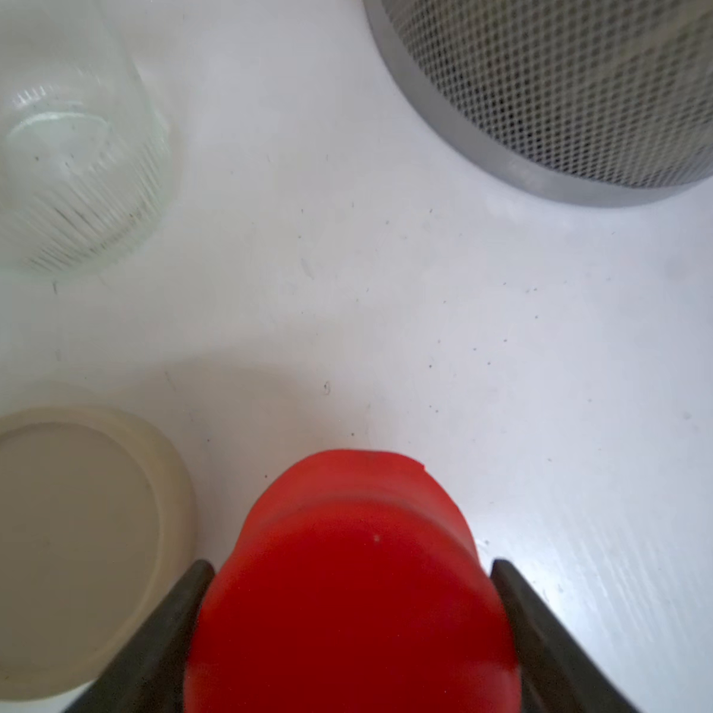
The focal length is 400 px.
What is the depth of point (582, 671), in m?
0.063
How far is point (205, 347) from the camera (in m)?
0.151
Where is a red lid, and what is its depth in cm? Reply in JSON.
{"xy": [352, 615], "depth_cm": 6.8}
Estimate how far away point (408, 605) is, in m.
0.069
